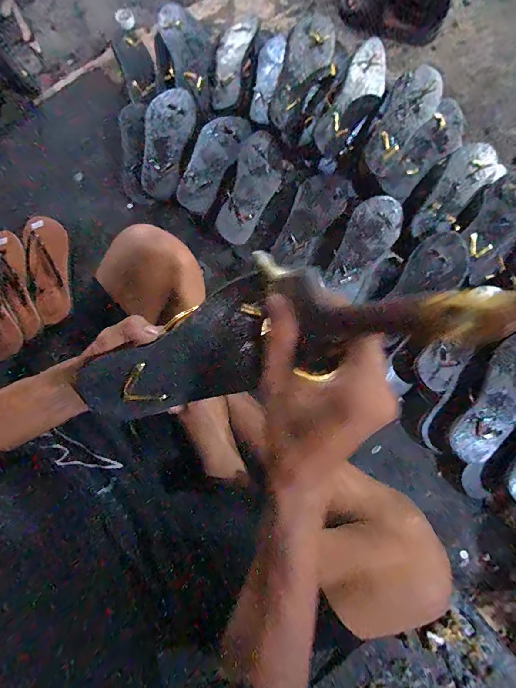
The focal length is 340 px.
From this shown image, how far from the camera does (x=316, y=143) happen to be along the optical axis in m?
0.686

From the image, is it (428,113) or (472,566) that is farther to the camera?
(428,113)

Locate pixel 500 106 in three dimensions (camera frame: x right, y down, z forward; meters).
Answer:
(0.573, -0.562, 0.816)

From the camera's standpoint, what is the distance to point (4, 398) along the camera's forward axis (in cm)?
34.6

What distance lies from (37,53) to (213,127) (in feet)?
1.899

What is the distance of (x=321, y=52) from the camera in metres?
0.686

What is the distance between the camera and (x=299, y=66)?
67.3 cm

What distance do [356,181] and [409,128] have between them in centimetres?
14.0

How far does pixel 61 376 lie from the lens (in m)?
0.352

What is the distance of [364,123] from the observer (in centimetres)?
69.8

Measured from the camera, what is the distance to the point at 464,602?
20.45 inches

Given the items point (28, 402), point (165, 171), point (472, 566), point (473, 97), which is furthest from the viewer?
point (473, 97)

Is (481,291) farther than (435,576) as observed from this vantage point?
Yes

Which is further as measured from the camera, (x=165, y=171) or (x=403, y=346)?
(x=165, y=171)

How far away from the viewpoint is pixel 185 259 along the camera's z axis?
479 millimetres

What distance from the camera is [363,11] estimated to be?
33.48 inches

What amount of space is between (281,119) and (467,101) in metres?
0.470

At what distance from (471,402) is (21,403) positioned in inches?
24.87

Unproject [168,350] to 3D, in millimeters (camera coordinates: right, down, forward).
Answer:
(-82, 6, 313)

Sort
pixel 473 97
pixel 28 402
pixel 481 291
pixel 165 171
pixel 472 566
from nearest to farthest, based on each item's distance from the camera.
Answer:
pixel 28 402
pixel 472 566
pixel 481 291
pixel 165 171
pixel 473 97

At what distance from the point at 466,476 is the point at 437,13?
3.498ft

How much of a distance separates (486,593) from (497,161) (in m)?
0.770

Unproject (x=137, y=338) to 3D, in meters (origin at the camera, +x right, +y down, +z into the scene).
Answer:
(-0.108, -0.005, 0.310)
